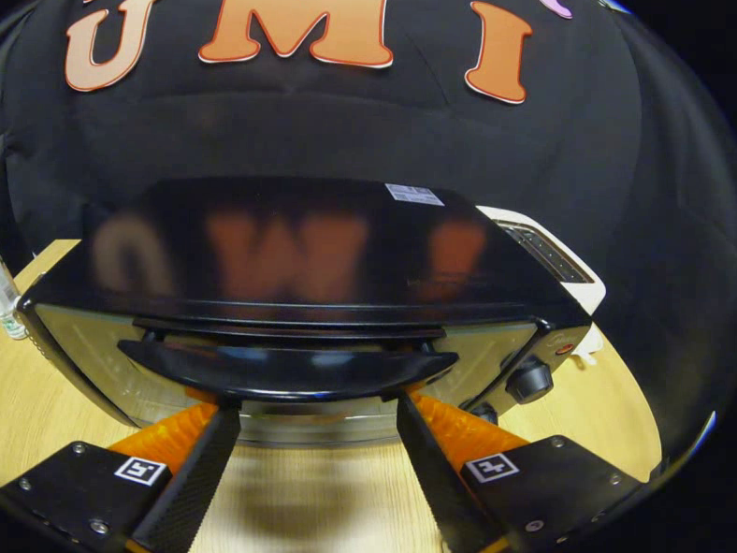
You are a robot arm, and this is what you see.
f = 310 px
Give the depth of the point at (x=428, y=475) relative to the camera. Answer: approximately 0.090 m
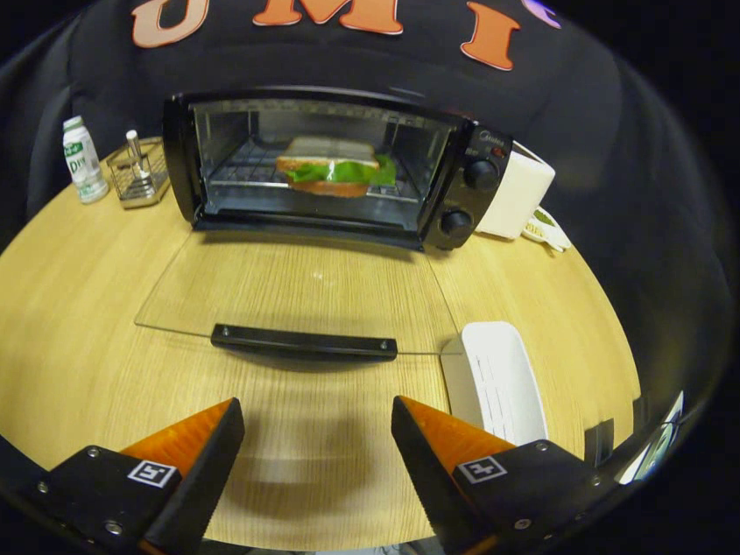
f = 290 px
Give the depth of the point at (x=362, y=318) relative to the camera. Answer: approximately 0.272 m
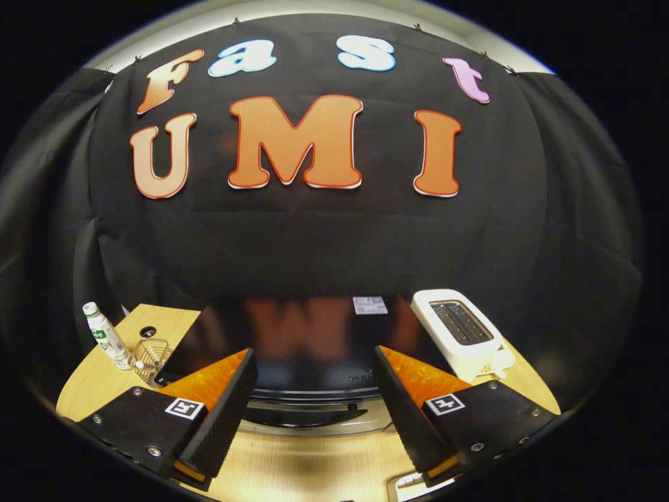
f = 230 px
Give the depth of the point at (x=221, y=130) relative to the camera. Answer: approximately 0.493 m
